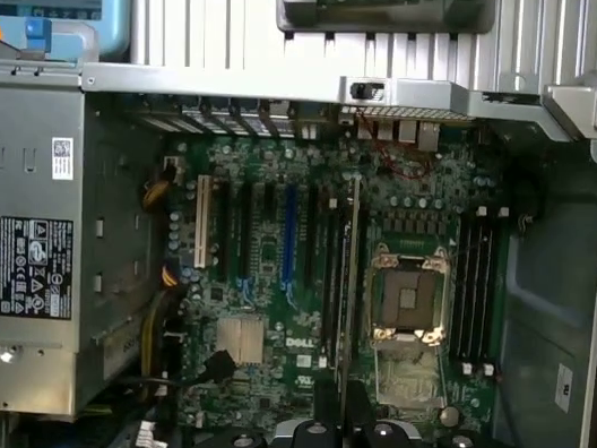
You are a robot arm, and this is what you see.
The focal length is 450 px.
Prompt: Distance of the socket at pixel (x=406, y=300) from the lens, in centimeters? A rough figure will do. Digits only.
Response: 42

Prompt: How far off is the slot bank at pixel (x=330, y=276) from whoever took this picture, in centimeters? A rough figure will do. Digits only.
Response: 42

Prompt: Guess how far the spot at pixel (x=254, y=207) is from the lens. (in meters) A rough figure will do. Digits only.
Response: 0.42

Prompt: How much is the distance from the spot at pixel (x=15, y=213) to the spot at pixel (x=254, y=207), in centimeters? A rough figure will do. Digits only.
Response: 20

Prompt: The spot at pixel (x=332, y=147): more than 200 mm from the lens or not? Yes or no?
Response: Yes

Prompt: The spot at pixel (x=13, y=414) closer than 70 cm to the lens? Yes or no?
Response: Yes

